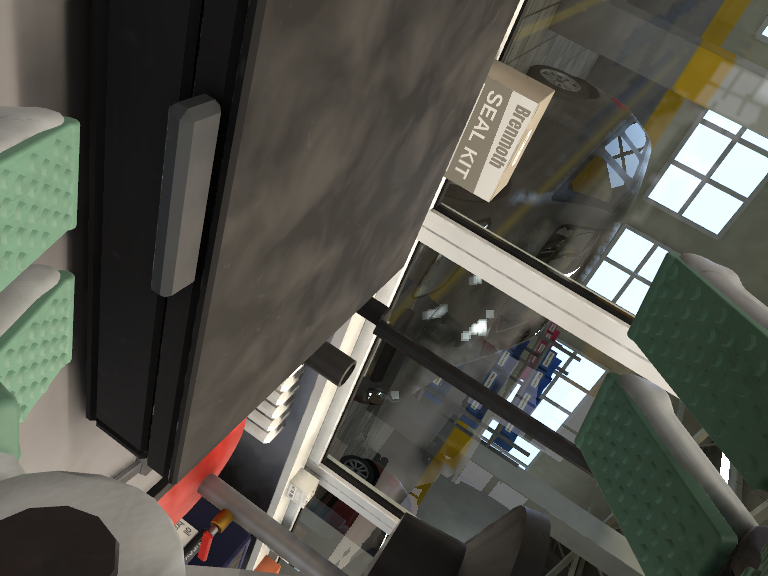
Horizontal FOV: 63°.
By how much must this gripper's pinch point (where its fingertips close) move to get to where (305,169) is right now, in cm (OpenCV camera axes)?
(-2.9, -5.3, 13.7)

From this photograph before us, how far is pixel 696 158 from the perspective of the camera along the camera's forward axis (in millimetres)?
10271

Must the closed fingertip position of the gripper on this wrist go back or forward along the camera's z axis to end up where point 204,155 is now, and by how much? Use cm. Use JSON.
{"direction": "forward", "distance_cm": 7.8}

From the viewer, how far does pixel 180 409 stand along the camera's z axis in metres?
0.303

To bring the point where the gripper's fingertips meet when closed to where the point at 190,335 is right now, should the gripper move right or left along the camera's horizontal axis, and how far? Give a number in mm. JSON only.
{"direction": "left", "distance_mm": 80}

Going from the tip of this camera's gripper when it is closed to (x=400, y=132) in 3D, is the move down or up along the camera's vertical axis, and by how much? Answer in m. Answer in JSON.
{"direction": "up", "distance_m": 0.088}

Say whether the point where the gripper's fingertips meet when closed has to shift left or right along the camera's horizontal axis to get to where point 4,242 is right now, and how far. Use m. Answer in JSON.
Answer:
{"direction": "left", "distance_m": 0.050}

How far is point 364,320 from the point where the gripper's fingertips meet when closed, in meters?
1.445

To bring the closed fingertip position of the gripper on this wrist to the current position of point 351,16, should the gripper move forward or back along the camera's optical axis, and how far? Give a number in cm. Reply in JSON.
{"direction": "forward", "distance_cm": 9.9}

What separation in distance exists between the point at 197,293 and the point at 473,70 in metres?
0.243

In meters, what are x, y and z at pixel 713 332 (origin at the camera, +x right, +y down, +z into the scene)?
(0.057, 0.008, 0.110)

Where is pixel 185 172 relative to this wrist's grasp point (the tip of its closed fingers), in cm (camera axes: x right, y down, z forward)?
(-6.0, -4.0, 7.4)

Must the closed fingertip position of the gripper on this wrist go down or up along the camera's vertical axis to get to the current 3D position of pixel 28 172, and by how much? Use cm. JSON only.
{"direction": "up", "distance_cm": 2.0}

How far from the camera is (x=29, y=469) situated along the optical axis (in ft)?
1.114

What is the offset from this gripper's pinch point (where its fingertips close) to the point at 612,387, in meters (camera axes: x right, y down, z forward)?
(0.053, 0.018, 0.008)

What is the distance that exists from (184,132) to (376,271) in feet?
0.947

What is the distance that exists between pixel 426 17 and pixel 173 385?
0.206 metres

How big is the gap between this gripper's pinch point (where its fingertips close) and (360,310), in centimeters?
64.2

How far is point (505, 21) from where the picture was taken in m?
0.406

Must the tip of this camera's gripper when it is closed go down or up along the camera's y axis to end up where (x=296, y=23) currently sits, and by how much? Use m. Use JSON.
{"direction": "up", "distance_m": 0.087}
